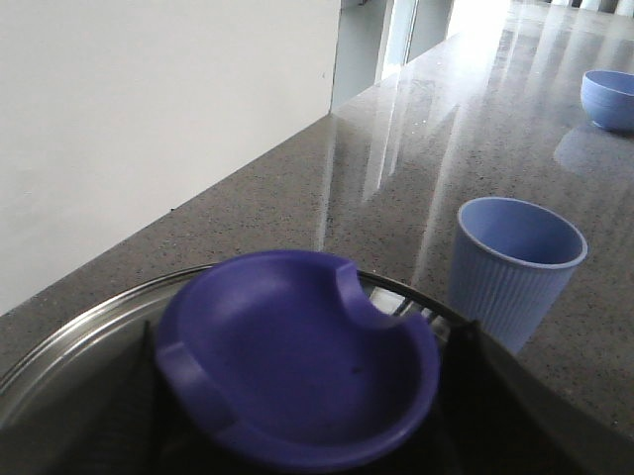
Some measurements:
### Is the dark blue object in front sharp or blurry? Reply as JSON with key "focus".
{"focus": "blurry"}

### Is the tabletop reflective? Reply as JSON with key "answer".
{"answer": "yes"}

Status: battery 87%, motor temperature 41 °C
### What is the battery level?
87%

### The blue bowl at pixel (609, 100) or the pale blue ribbed cup at pixel (514, 262): which one is nearer the camera?
the pale blue ribbed cup

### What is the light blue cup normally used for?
It is normally used for holding drinks.

### Give an estimate of the distance between pixel (576, 274) and the pale blue ribbed cup at pixel (514, 262). No need to be exact.
approx. 21 cm

### Find the distance between pixel (451, 153) and the camera. No need to be exact.
approx. 66 cm

### Tell me the distance from the viewpoint to pixel (295, 68). No need to be exact.
approx. 61 cm

